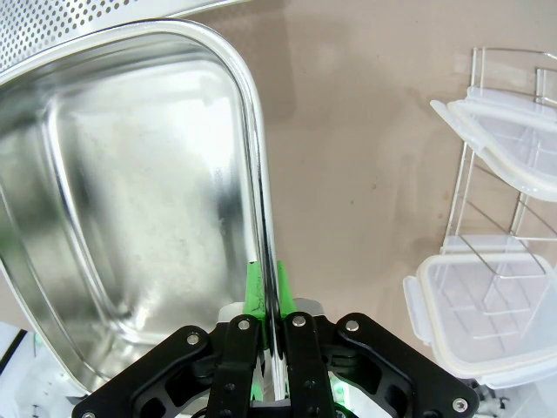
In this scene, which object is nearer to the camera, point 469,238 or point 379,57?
point 379,57

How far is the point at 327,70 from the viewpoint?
0.26 m

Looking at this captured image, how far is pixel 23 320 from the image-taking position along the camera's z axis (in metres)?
0.45

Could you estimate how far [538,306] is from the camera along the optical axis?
24.3cm

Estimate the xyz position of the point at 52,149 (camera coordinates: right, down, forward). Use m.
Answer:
(-0.205, -0.060, 0.232)

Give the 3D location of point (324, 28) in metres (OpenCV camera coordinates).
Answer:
(0.039, -0.161, 0.238)

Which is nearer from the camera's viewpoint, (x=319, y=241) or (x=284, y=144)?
(x=284, y=144)

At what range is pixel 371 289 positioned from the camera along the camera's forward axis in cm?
35.0

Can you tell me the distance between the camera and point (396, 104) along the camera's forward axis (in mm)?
261

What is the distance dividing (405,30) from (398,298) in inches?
11.45

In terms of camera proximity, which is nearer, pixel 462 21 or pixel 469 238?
pixel 462 21

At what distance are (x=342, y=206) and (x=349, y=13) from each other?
18.3 centimetres

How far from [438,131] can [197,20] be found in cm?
24.4

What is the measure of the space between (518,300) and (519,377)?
99 mm

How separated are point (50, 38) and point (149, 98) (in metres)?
0.19

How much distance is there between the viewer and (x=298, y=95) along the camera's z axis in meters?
0.27

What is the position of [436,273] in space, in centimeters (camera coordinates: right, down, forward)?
(15.6, 5.8, 28.3)

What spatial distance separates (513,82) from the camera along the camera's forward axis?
235 millimetres

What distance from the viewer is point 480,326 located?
0.23m

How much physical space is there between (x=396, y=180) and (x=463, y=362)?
0.586 feet

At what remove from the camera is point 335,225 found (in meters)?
0.32
